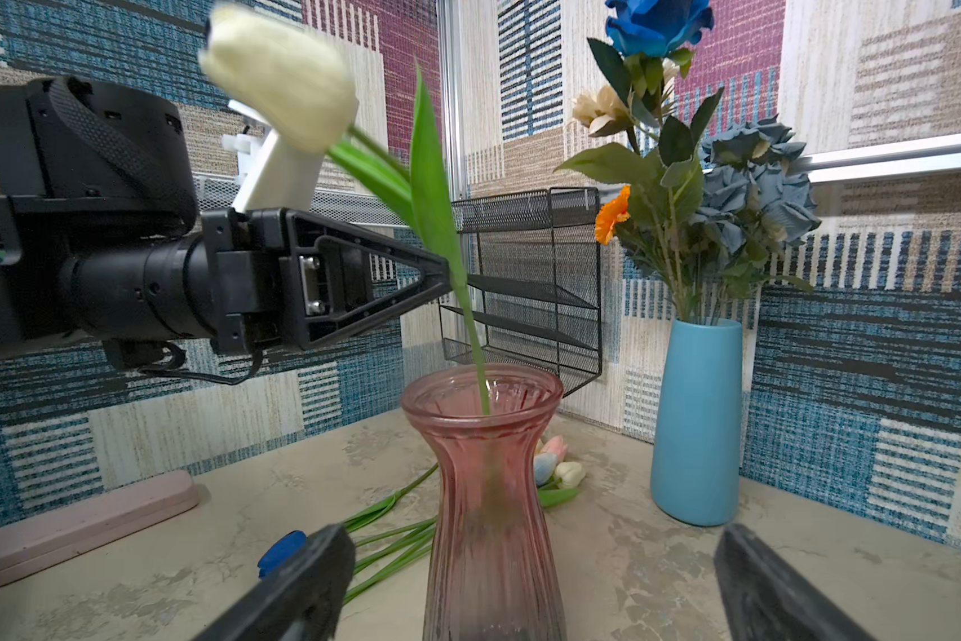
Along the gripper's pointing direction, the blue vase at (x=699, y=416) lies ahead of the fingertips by 0.266 metres.
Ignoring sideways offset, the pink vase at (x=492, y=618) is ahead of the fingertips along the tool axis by 0.067 metres.
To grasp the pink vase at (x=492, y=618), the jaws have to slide left.
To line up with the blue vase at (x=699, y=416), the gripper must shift right.
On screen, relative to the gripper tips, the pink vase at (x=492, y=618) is lower.
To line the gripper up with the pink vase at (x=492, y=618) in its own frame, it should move 0.022 metres left and 0.151 metres down.
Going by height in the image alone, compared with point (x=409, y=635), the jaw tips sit higher.
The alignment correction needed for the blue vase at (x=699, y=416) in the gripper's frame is 0.183 metres right and 0.173 metres down.
